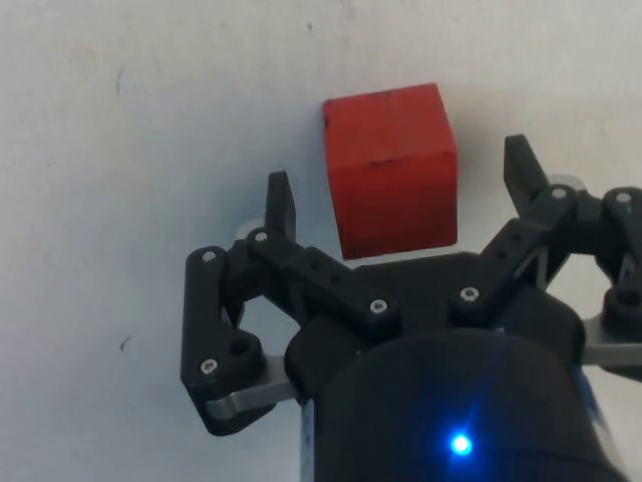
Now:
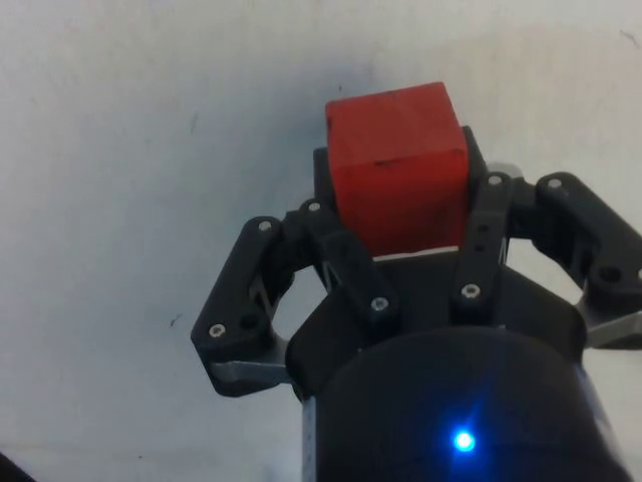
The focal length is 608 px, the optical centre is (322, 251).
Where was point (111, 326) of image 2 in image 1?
[48, 351]
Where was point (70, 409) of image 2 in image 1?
[15, 449]
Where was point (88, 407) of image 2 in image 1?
[35, 446]
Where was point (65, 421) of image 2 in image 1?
[11, 463]
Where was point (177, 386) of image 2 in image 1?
[137, 420]
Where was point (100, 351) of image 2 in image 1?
[40, 382]
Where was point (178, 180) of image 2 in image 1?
[106, 161]
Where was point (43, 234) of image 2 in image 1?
out of view
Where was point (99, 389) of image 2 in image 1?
[45, 426]
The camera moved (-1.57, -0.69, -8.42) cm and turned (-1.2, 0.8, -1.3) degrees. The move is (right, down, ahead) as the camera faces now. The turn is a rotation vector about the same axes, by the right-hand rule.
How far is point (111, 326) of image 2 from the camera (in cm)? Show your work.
Same point in image 1: (48, 351)
Lens distortion: small
Without the rotation = (48, 351) rotated by (1.2, -0.8, 1.3) degrees = (37, 332)
Shift in x = 37 − 111 = -74 px
Pixels from centre = 37 − 322 = -285 px
Depth = (focal length × move right − pixels from centre × move ahead) / shift = (608 × (-1.57) − (-285) × (-8.42)) / (-74) = (-954.56 − 2399.7) / (-74) = -3354.26 / (-74) = 45.3 cm
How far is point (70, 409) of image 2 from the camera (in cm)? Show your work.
Same point in image 1: (15, 449)
Lens distortion: small
Without the rotation = (15, 449) rotated by (1.2, -0.8, 1.3) degrees = (2, 429)
Shift in x = 2 − 70 = -68 px
Pixels from centre = 2 − 322 = -320 px
Depth = (focal length × move right − pixels from centre × move ahead) / shift = (608 × (-1.57) − (-320) × (-8.42)) / (-68) = (-954.56 − 2694.4) / (-68) = -3648.96 / (-68) = 53.7 cm
